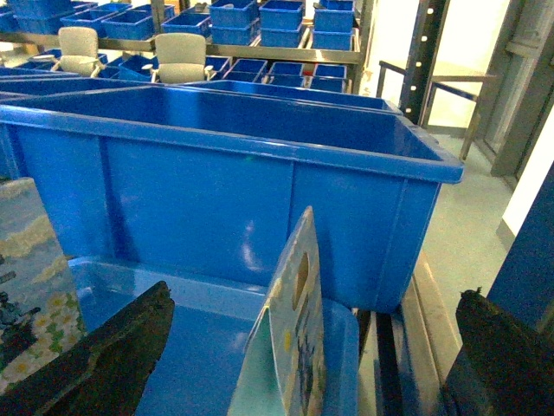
Gripper-to-blue tray near <216, 309> alignment offset, please.
=> left by 8.3 centimetres, down by 20.2 centimetres
Gripper-to-flower gift bag near <41, 321> alignment offset, please.
=> left by 20.6 centimetres, down by 14.3 centimetres
how far in front of the tool tip is the blue tray near <216, 309>, along the approach
=> approximately 19.1 centimetres
Given the gripper's current pointing direction, how far ahead of the fingertips is the flower gift bag near <41, 321>?
=> approximately 11.8 centimetres
